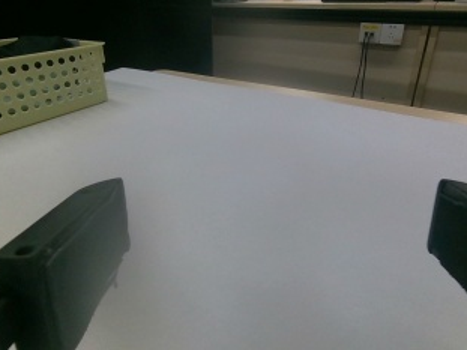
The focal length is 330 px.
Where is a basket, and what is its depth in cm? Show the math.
Pixel: (11, 86)
Edge pixels: (8, 57), (21, 126)
Apparent span = √((21 - 8)² + (126 - 57)²) = 70 px
True span ≈ 8.2 cm
Depth = focal length · true span / apparent span = 330 · 8.2 / 70 = 38.7 cm
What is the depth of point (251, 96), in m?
0.483
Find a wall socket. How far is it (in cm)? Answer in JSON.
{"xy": [379, 33], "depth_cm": 133.3}
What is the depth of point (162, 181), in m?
0.286
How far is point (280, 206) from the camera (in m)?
0.248
